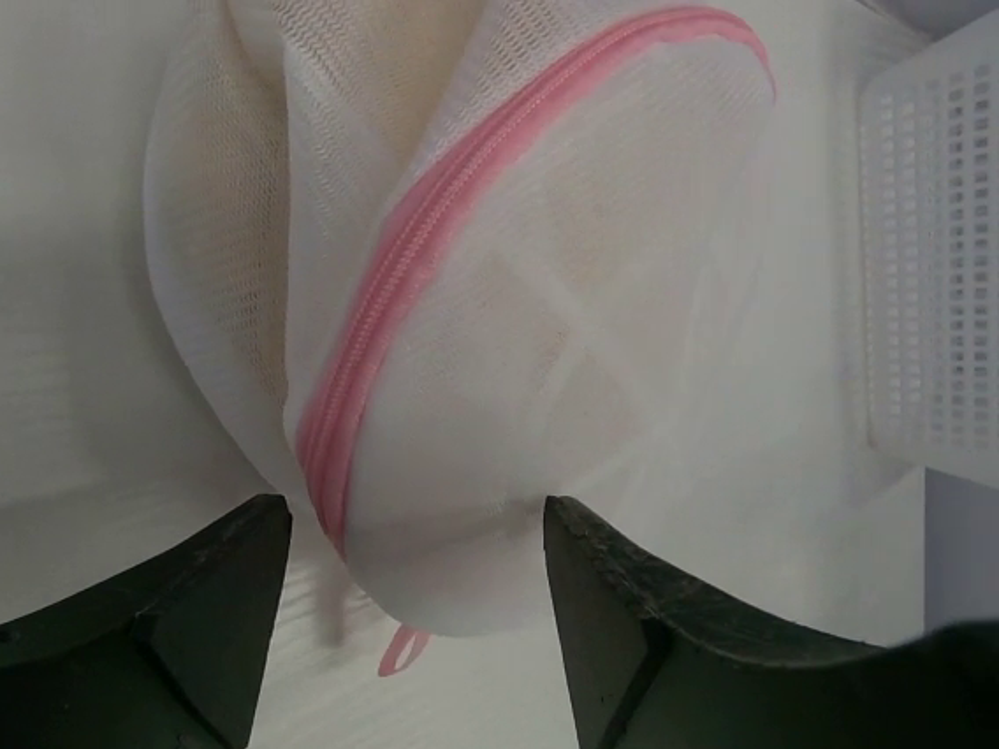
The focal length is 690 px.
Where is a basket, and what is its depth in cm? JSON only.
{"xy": [938, 264], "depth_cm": 46.0}
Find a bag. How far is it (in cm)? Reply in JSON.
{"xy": [472, 317], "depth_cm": 11.7}
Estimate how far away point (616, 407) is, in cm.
15.7
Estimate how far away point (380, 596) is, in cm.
14.5
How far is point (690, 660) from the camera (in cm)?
6.6
